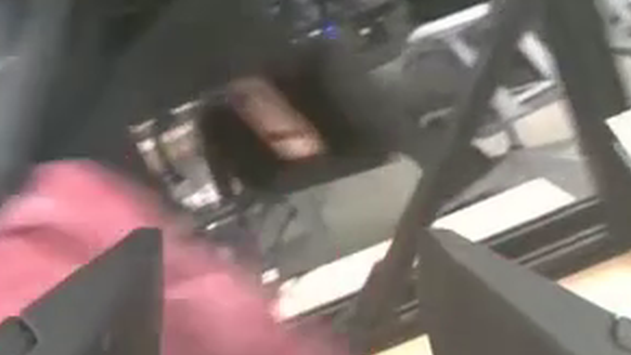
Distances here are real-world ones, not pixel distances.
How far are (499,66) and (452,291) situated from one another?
45.1cm

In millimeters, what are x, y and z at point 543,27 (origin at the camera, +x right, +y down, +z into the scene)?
(162, -110, 523)

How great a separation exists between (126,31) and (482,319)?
127 mm

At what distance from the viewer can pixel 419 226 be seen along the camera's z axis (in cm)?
54.9

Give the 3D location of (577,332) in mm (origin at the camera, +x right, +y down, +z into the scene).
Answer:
(26, 16, 76)

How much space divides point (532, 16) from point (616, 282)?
0.204m

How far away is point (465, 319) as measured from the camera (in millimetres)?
94

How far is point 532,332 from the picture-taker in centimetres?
7.8

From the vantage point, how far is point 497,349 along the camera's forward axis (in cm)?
8.6

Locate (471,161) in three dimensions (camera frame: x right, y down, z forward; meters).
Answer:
(0.112, -0.013, 0.533)

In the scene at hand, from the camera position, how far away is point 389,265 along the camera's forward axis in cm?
56.4

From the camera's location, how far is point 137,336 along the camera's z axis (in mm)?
85

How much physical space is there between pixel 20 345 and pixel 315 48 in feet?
0.510

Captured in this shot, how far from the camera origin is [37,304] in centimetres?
7.5

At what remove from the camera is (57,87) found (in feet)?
0.517

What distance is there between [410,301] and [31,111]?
0.459 meters

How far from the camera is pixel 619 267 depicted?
55.9cm
